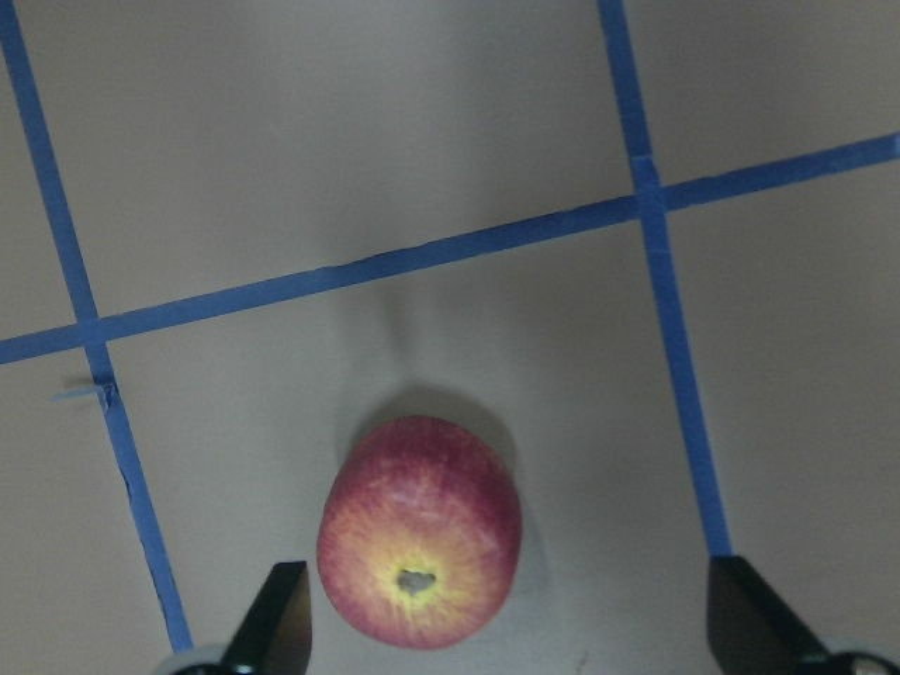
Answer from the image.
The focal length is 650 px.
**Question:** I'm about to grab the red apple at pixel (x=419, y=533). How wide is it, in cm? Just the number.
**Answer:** 6.8

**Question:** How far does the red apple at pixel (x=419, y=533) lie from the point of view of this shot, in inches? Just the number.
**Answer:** 8.4

